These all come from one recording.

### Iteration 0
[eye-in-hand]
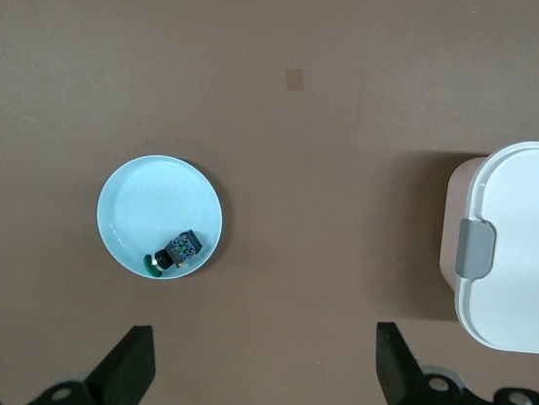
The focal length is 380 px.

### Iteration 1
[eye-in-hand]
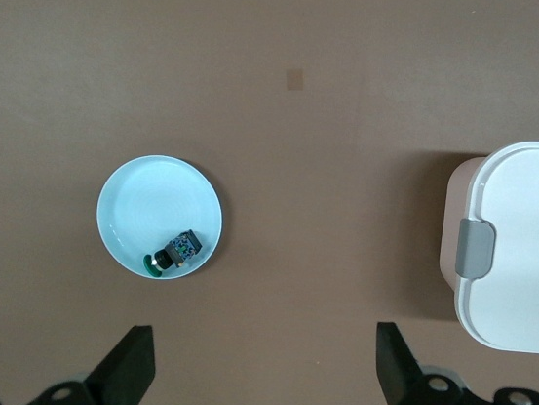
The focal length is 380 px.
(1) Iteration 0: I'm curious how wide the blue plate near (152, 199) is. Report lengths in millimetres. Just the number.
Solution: 188
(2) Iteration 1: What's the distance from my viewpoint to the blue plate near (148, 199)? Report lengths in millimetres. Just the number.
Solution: 562
